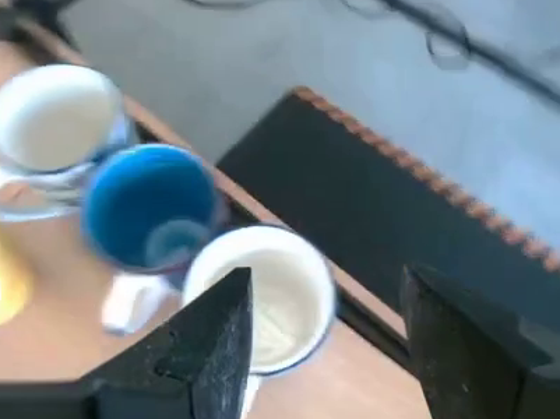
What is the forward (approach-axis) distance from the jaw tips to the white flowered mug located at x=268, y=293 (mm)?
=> 123 mm
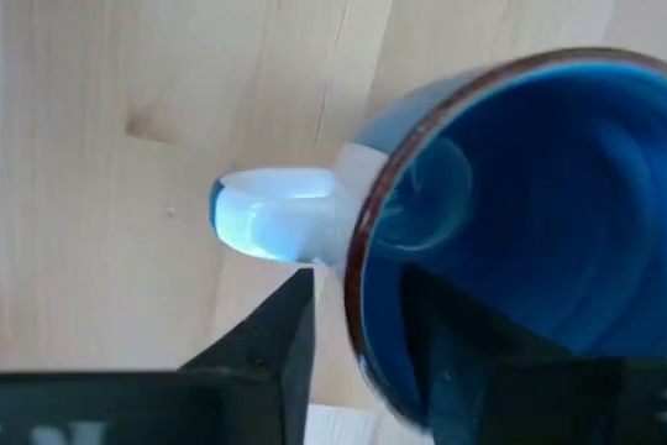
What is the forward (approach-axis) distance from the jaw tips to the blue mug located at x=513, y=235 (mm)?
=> 35 mm
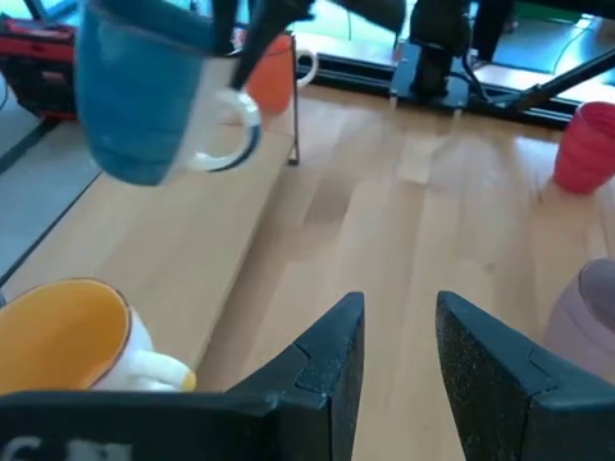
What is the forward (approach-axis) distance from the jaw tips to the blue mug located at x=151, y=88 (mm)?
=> 155 mm
